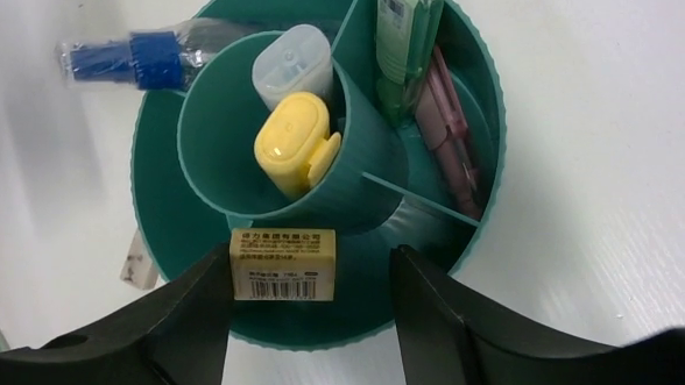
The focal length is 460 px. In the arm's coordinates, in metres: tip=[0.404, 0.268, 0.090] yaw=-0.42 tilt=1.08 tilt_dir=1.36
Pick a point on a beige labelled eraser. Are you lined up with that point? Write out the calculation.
Beige labelled eraser: pixel (283, 264)
Where the gripper would land if lowered vertically: (312, 258)
Error right in the picture ≈ -0.003 m
Error up in the picture ≈ -0.003 m
Picture right, in the arm's axes = (cos(yaw), sin(yaw)) = (cos(-0.42), sin(-0.42)) = (0.913, -0.408)
Picture up, in the arm's axes = (-sin(yaw), cos(yaw)) = (0.408, 0.913)
Move = error right × picture right + error up × picture up = -0.003 × (0.913, -0.408) + (-0.003) × (0.408, 0.913) = (-0.004, -0.002) m
Target = tip + move = (0.404, 0.268) + (-0.004, -0.002) = (0.400, 0.266) m
Length of the move = √((-0.004)² + (-0.002)²) = 0.004 m
Lined up (within 0.02 m)? 0.004 < 0.02, so yes
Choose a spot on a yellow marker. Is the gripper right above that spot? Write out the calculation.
Yellow marker: pixel (295, 143)
Where the gripper would land if lowered vertically: (312, 258)
Error right in the picture ≈ 0.008 m (measured in the arm's xy plane; from this camera angle, the point appears left of the landing spot)
Error up in the picture ≈ 0.028 m
Picture right, in the arm's axes = (cos(yaw), sin(yaw)) = (cos(-0.42), sin(-0.42)) = (0.913, -0.408)
Picture up, in the arm's axes = (-sin(yaw), cos(yaw)) = (0.408, 0.913)
Move = error right × picture right + error up × picture up = 0.008 × (0.913, -0.408) + 0.028 × (0.408, 0.913) = (0.019, 0.022) m
Target = tip + move = (0.404, 0.268) + (0.019, 0.022) = (0.423, 0.290) m
Length of the move = √(0.019² + 0.022²) = 0.029 m
Lined up (within 0.02 m)? 0.029 ≥ 0.02, so no
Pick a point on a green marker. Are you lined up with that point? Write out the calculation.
Green marker: pixel (408, 23)
Where the gripper would land if lowered vertically: (312, 258)
Error right in the picture ≈ 0.033 m
Error up in the picture ≈ 0.080 m
Picture right, in the arm's axes = (cos(yaw), sin(yaw)) = (cos(-0.42), sin(-0.42)) = (0.913, -0.408)
Picture up, in the arm's axes = (-sin(yaw), cos(yaw)) = (0.408, 0.913)
Move = error right × picture right + error up × picture up = 0.033 × (0.913, -0.408) + 0.080 × (0.408, 0.913) = (0.063, 0.060) m
Target = tip + move = (0.404, 0.268) + (0.063, 0.060) = (0.467, 0.328) m
Length of the move = √(0.063² + 0.060²) = 0.087 m
Lined up (within 0.02 m)? 0.087 ≥ 0.02, so no
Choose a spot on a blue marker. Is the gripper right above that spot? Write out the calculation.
Blue marker: pixel (132, 59)
Where the gripper would land if lowered vertically: (312, 258)
Error right in the picture ≈ -0.067 m
Error up in the picture ≈ 0.074 m
Picture right, in the arm's axes = (cos(yaw), sin(yaw)) = (cos(-0.42), sin(-0.42)) = (0.913, -0.408)
Picture up, in the arm's axes = (-sin(yaw), cos(yaw)) = (0.408, 0.913)
Move = error right × picture right + error up × picture up = -0.067 × (0.913, -0.408) + 0.074 × (0.408, 0.913) = (-0.031, 0.095) m
Target = tip + move = (0.404, 0.268) + (-0.031, 0.095) = (0.373, 0.363) m
Length of the move = √((-0.031)² + 0.095²) = 0.100 m
Lined up (within 0.02 m)? 0.100 ≥ 0.02, so no
